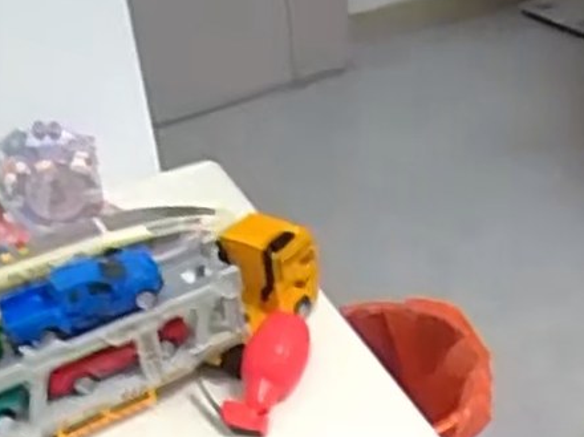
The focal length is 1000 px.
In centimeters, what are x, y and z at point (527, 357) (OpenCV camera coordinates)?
(38.5, 22.7, 160.0)

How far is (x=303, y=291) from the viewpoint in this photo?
78.5 centimetres

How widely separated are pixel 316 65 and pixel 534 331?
1.242 m

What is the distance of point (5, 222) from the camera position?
0.935 m

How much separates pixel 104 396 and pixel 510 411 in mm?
964

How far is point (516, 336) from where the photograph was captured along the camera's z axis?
66.84 inches

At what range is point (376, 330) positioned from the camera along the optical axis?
1190 millimetres

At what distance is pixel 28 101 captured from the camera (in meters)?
1.133

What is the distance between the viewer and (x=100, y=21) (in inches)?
41.88

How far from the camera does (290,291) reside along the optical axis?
773mm

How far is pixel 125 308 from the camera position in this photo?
677 mm

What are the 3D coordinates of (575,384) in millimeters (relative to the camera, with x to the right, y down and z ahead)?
(454, 265, 1563)

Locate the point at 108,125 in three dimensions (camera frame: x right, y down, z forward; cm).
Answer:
(-21.1, -10.5, 117.1)

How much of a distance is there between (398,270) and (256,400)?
5.049 feet

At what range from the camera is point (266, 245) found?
77.6cm

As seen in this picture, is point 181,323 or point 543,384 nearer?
point 181,323

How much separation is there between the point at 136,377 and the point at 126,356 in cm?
1.8

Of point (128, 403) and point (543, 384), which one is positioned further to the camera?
point (543, 384)

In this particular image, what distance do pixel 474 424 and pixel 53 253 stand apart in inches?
18.35

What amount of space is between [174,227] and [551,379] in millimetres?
906
